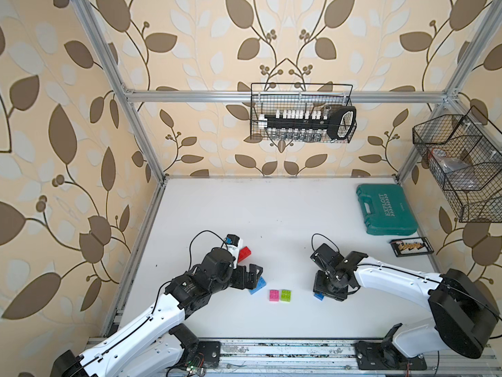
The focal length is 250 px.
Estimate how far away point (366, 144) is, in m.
1.113
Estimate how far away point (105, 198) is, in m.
0.871
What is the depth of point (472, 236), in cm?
87.4
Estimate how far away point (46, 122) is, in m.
0.638
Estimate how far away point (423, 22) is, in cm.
76.6
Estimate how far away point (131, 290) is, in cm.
90.4
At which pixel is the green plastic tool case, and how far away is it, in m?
(386, 208), 1.044 m
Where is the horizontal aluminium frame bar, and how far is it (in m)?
(125, 97), 0.934 m
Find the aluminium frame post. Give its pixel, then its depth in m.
(497, 13), 0.723 m
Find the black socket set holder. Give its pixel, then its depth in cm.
(336, 122), 84.4 cm
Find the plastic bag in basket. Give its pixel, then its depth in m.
(459, 174), 0.713 m
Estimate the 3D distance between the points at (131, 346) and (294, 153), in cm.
92.9
